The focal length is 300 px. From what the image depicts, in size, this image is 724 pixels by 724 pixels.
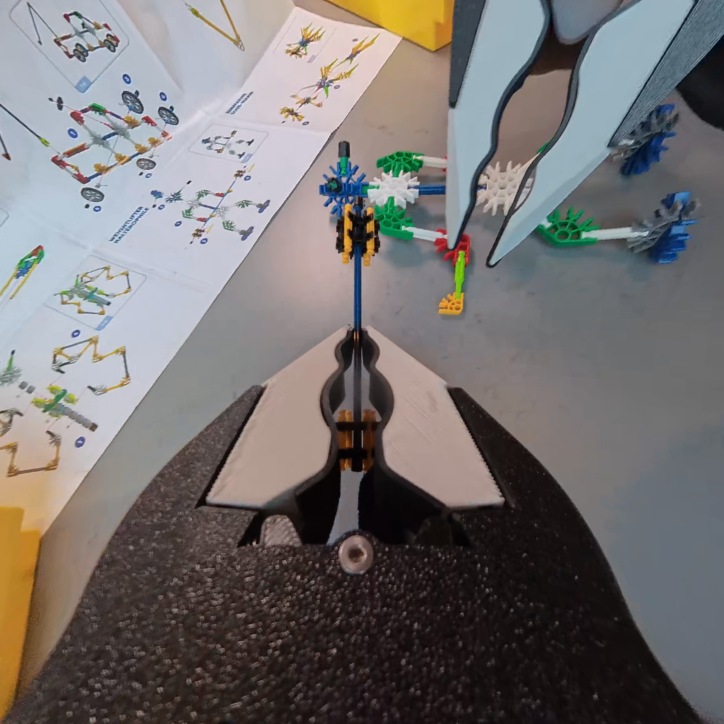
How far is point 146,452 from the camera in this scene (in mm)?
187

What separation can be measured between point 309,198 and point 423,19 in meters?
0.230

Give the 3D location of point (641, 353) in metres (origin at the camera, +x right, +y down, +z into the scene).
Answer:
(0.158, -0.005, 0.171)

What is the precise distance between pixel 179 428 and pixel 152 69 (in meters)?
0.346

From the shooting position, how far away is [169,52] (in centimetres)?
29.5

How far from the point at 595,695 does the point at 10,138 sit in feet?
1.391

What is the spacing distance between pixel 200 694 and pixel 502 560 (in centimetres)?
4.9

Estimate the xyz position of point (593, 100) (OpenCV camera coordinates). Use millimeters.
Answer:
(92, -103, 120)

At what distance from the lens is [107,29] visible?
0.255 meters

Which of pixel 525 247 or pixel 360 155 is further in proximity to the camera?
pixel 360 155

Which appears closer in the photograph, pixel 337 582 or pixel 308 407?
pixel 337 582

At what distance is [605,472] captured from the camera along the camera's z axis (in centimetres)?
15.1

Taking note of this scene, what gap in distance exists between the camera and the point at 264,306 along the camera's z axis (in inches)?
8.66

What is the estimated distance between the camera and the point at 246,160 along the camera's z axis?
0.290 m

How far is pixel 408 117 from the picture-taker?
0.282 meters

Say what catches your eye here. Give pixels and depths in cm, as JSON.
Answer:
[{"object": "white instruction sheet", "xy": [157, 196], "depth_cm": 28.5}, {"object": "yellow box", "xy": [391, 19], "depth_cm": 33.2}, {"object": "blue snowflake connector", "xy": [341, 188], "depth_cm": 18.6}, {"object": "blue rod", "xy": [357, 293], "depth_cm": 14.8}]

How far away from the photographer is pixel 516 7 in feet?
0.383

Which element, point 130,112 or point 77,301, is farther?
point 130,112
